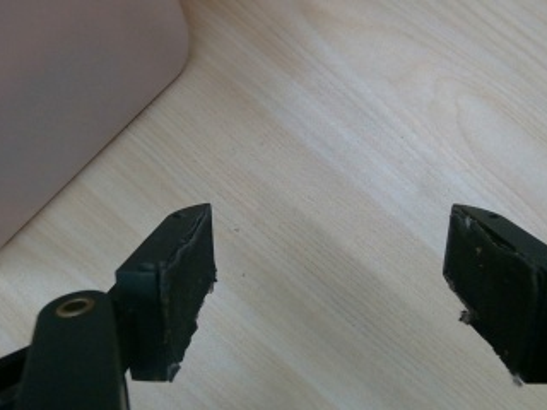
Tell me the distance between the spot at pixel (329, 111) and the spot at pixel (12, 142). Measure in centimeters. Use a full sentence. The 3D distance between the spot at pixel (329, 111) and the spot at pixel (12, 142) comes to 12.4 centimeters.
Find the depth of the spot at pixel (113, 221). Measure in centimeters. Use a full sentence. The spot at pixel (113, 221) has a depth from the camera of 16.9 centimeters.
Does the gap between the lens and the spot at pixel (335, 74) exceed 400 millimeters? no
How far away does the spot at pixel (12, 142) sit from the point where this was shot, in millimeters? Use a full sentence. From the lens, the spot at pixel (12, 142) is about 125 millimeters away.
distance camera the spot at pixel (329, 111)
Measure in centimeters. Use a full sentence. Seen from the camera, the spot at pixel (329, 111) lies at a depth of 17.5 centimeters.
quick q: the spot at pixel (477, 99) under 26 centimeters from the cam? yes
